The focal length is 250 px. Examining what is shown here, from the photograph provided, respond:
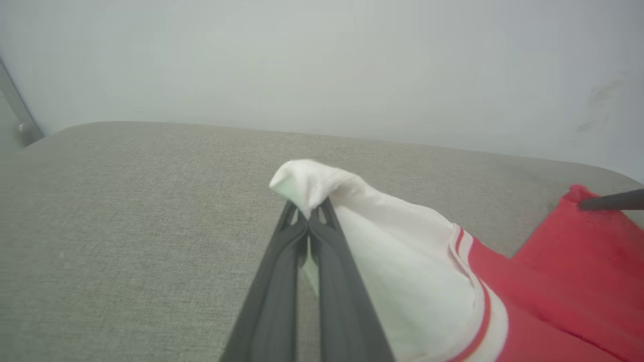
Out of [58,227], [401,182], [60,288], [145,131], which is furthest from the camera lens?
[145,131]

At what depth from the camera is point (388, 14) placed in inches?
18.56

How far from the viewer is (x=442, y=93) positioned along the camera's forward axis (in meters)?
0.564

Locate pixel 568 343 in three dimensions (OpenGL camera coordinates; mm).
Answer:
(192, -133, -176)

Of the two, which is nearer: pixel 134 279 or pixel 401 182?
pixel 134 279

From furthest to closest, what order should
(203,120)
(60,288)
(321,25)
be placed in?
1. (203,120)
2. (321,25)
3. (60,288)

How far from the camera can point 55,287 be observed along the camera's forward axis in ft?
0.551

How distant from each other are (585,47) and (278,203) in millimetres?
751

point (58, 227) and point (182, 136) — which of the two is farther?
point (182, 136)

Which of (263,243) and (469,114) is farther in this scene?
(469,114)

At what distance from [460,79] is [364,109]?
0.730 ft

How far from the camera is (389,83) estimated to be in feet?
1.794

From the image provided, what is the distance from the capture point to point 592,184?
391mm

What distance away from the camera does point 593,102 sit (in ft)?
1.925

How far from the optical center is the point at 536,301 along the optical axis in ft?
0.648

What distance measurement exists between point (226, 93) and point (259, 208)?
395 mm

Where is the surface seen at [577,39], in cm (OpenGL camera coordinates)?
(56.1, 29.1, -50.2)

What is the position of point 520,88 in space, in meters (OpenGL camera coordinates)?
(0.472, 0.199, -0.564)

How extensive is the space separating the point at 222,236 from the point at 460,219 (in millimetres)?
248

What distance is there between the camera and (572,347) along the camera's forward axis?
0.174 m

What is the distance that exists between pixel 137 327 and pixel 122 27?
56.5cm

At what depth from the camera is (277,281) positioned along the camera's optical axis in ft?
0.208

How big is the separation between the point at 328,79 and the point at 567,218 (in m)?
0.460
